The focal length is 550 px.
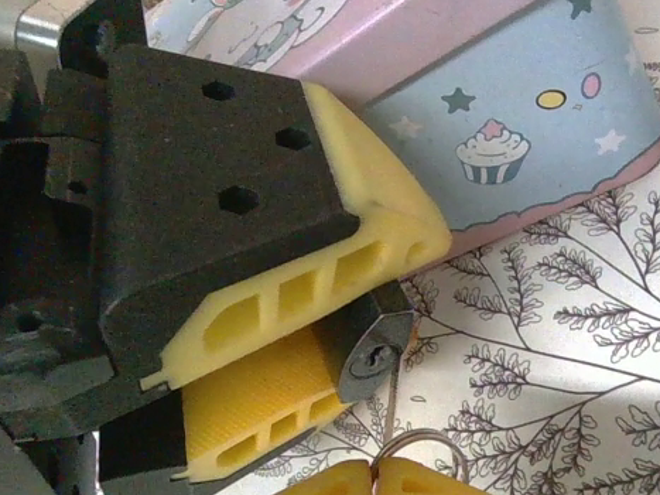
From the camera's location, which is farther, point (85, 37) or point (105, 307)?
point (85, 37)

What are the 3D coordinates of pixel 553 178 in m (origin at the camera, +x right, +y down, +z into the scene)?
(0.054, -0.017, 0.132)

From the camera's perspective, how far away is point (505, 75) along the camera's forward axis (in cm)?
11.3

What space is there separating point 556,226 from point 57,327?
121mm

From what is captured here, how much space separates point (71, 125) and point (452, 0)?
0.227 feet

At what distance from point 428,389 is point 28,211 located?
101mm

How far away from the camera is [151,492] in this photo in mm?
109

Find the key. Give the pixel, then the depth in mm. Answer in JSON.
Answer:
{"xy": [390, 396], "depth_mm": 151}

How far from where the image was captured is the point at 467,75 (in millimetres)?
113

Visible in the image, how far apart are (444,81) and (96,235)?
73 mm

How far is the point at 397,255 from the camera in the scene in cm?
9.8

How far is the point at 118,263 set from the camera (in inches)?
2.80

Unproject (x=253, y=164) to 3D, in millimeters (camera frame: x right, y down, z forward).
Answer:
(-11, -12, 86)

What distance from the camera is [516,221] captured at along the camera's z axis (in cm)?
14.3

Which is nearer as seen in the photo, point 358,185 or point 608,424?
point 358,185

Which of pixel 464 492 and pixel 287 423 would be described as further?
pixel 287 423

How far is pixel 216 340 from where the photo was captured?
0.085 m

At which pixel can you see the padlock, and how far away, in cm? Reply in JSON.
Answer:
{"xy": [373, 350], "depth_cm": 10.6}

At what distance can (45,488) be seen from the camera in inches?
3.46
